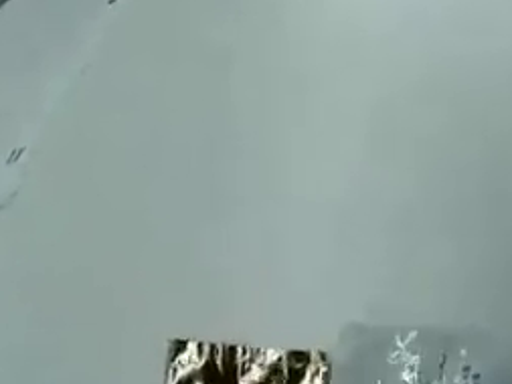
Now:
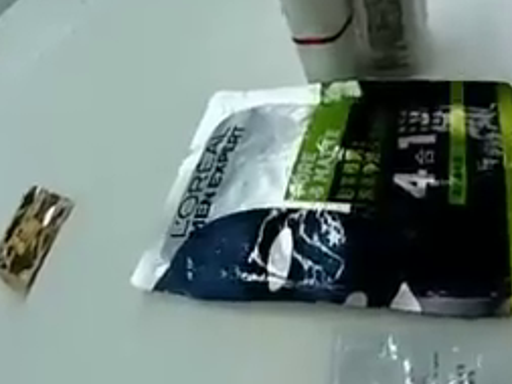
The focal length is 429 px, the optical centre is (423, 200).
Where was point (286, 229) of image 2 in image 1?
out of view
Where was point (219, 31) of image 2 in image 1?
[429, 51]
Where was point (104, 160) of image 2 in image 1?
[363, 275]
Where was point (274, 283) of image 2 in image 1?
out of view
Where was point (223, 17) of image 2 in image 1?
[414, 30]
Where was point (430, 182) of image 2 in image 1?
out of view
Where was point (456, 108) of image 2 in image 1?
out of view
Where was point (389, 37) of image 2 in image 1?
out of view
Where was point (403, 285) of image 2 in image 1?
out of view
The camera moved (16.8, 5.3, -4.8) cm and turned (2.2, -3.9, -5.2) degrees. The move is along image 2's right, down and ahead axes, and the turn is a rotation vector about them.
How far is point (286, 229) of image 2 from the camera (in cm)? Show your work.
Match in image 1: out of view, so can't triangulate
Depth ~ 15.7 cm
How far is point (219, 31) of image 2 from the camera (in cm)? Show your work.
Match in image 1: (429, 51)
Lens distortion: too large to triangulate
Depth ~ 26.1 cm
